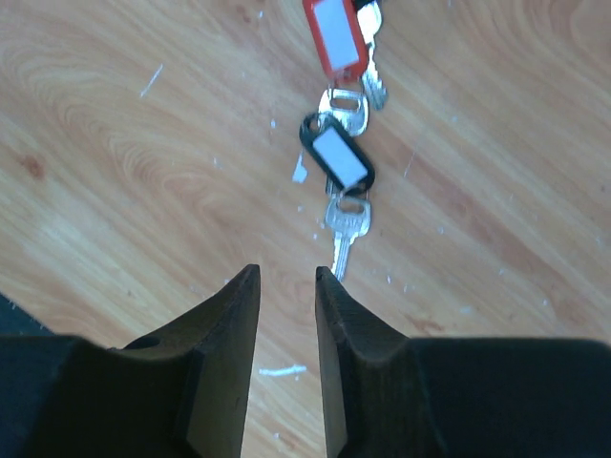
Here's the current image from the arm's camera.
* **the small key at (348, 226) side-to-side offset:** 3.2 centimeters to the right
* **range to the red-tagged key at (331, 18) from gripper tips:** 11.6 centimeters
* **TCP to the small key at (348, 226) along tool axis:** 5.0 centimeters
